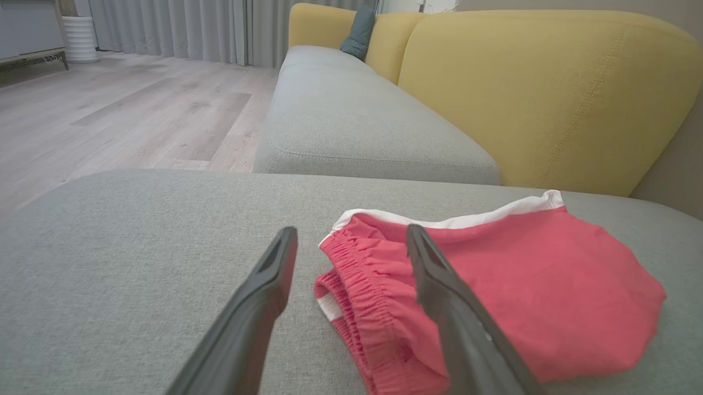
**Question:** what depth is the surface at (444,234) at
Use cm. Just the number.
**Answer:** 23.0

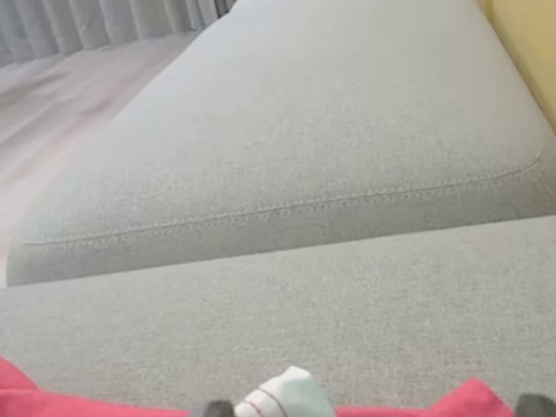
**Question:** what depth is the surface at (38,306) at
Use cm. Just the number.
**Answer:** 46.5

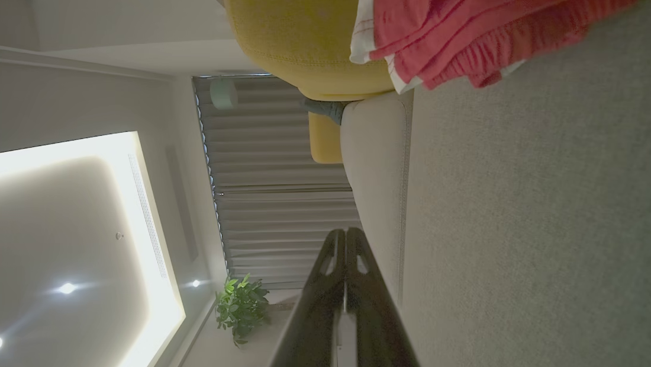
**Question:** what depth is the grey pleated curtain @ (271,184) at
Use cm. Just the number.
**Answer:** 406.9

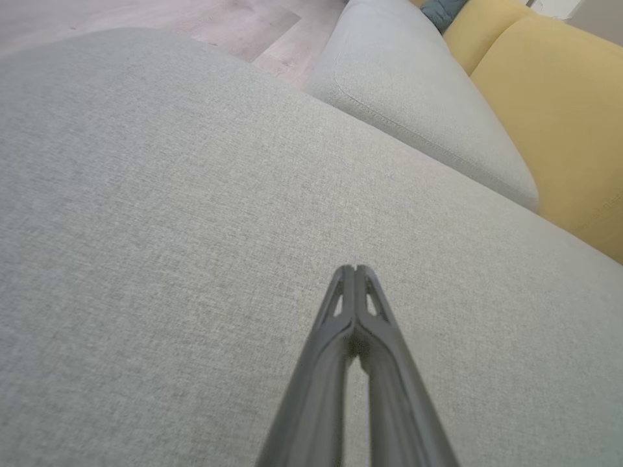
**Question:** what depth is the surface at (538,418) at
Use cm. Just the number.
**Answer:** 19.1

